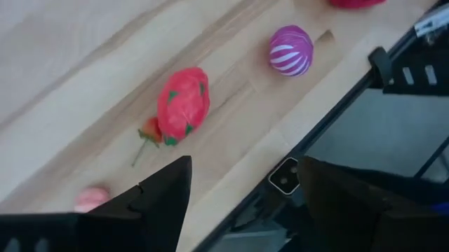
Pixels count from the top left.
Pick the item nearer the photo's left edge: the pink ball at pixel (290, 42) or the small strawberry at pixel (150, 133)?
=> the small strawberry
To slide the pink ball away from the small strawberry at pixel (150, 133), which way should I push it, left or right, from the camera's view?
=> right
